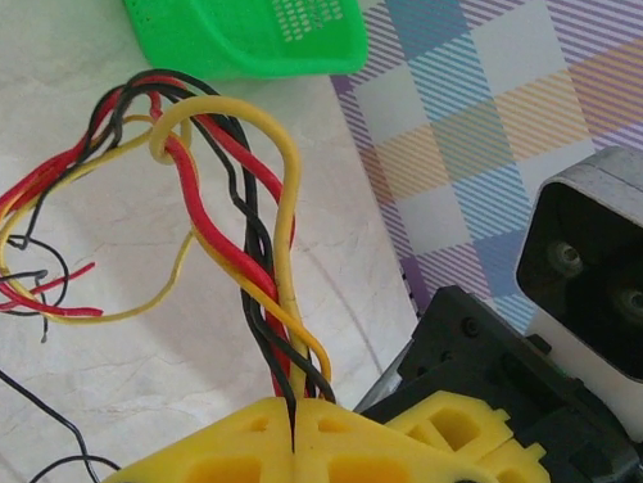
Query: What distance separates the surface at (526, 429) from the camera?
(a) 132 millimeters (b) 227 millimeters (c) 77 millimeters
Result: (a)
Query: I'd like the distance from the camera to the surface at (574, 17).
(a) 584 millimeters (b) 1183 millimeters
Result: (a)
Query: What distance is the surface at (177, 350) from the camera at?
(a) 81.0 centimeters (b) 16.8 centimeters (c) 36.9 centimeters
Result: (c)
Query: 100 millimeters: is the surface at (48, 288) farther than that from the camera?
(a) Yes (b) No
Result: (a)
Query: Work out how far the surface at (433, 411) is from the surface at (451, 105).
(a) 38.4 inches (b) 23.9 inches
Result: (b)
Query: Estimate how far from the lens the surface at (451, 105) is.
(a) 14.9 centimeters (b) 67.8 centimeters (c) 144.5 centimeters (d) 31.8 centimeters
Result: (b)
